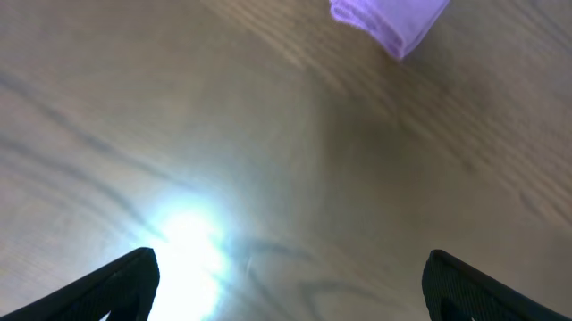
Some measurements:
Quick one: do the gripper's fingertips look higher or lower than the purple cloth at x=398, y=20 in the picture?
lower

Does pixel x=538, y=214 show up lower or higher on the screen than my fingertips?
higher

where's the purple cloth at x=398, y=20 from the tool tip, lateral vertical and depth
right 114 mm, up 72 mm, forward 263 mm

